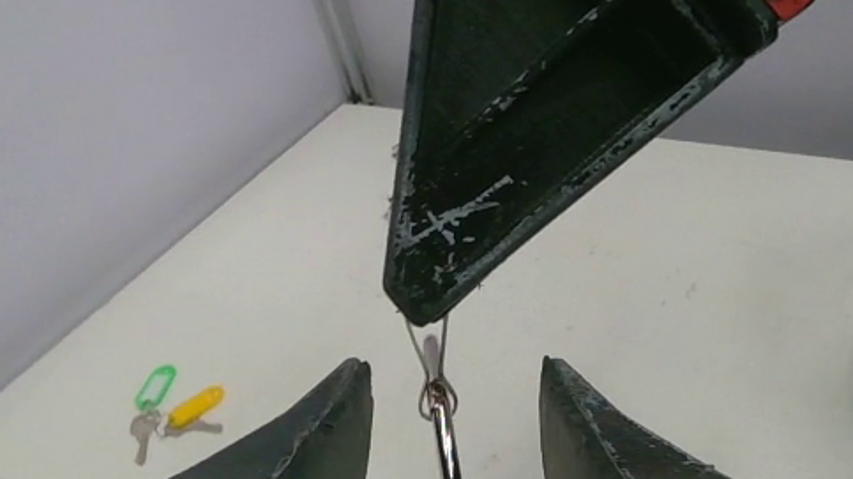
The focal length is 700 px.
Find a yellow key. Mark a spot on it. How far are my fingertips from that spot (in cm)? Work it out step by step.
Where the fingertips would meet: pixel (458, 373), depth ~ 14.9 cm
Yellow key: pixel (207, 398), depth ~ 56.8 cm
Ahead = object depth - fingertip depth = 56.8 - 14.9 = 41.9 cm
Right of the fingertips ~ -20.6 cm
Down from the fingertips ~ 7.1 cm
Total distance = sqrt(ahead**2 + right**2 + down**2) = sqrt(41.9**2 + (-20.6)**2 + 7.1**2) = 47.2 cm
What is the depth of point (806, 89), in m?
0.655
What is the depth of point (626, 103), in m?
0.134
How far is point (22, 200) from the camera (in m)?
0.644
